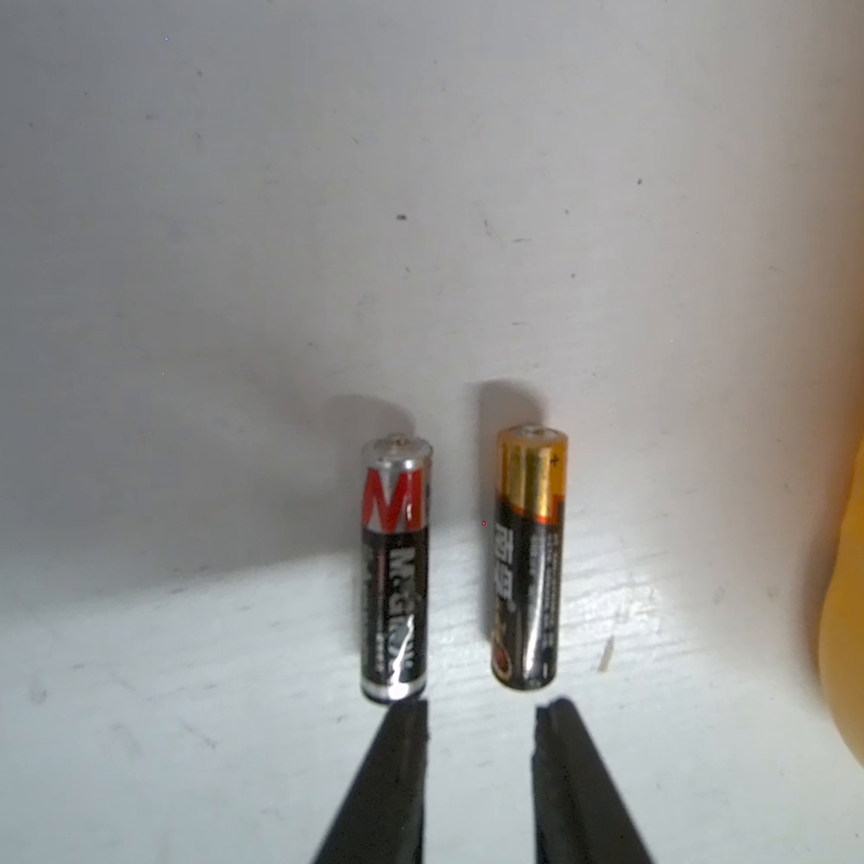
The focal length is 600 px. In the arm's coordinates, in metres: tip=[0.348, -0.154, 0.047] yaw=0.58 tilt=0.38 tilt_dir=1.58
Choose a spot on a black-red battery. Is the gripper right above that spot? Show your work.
Black-red battery: at (394, 569)
Going straight down, the gripper lands at: (453, 612)
Error right in the image ≈ -0.013 m
Error up in the image ≈ 0.015 m
Image right, in the arm's axes = (cos(yaw), sin(yaw)) = (cos(0.58), sin(0.58)) = (0.836, 0.548)
Image up, in the arm's axes = (-sin(yaw), cos(yaw)) = (-0.548, 0.836)
Move = error right × image right + error up × image up = -0.013 × (0.836, 0.548) + 0.015 × (-0.548, 0.836) = (-0.019, 0.005) m
New position = tip + move = (0.348, -0.154) + (-0.019, 0.005) = (0.329, -0.149) m
Distance to move = √((-0.019)² + 0.005²) = 0.01965 m
Lined up (within 0.02 m)? 0.01965 < 0.02, so yes
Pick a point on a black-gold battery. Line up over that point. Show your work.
Black-gold battery: at (528, 556)
Going straight down, the gripper lands at: (453, 612)
Error right in the image ≈ 0.013 m
Error up in the image ≈ 0.016 m
Image right, in the arm's axes = (cos(yaw), sin(yaw)) = (cos(0.58), sin(0.58)) = (0.836, 0.548)
Image up, in the arm's axes = (-sin(yaw), cos(yaw)) = (-0.548, 0.836)
Move = error right × image right + error up × image up = 0.013 × (0.836, 0.548) + 0.016 × (-0.548, 0.836) = (0.002, 0.020) m
New position = tip + move = (0.348, -0.154) + (0.002, 0.020) = (0.350, -0.134) m
Distance to move = √(0.002² + 0.020²) = 0.02010 m
Lined up before the move (within 0.02 m)? 0.02010 ≥ 0.02, so no
